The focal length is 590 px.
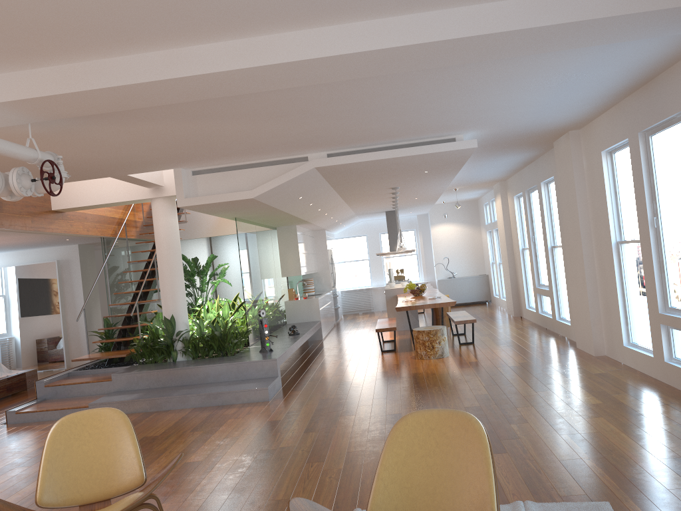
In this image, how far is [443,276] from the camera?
15.7 metres

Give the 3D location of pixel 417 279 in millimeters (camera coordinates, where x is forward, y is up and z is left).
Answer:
(16425, -676, -2139)

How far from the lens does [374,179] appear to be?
8.15m

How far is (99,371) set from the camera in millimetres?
7912

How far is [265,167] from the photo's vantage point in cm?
677

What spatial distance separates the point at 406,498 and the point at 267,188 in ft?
15.2

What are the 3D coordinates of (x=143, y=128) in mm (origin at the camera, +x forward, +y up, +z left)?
(4854, 1043, 1623)

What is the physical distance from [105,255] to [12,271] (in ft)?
10.1

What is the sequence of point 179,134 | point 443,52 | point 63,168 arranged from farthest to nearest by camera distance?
1. point 179,134
2. point 63,168
3. point 443,52

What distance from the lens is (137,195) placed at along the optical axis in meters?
7.92

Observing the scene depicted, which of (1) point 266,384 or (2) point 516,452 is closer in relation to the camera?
(2) point 516,452

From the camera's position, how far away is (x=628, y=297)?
6332mm

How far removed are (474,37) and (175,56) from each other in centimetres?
174

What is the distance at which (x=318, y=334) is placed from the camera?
11437mm

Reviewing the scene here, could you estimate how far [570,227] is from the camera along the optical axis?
24.4ft

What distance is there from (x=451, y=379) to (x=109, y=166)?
172 inches

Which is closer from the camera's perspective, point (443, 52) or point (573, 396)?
point (443, 52)

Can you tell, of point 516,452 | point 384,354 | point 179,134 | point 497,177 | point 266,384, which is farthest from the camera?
point 497,177

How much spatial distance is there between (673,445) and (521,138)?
4.28 meters

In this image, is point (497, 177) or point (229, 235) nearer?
point (497, 177)

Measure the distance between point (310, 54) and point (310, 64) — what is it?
3.7 inches

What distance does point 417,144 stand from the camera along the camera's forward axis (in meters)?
6.65

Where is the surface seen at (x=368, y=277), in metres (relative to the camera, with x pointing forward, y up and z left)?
(16.55, -0.61, -0.77)
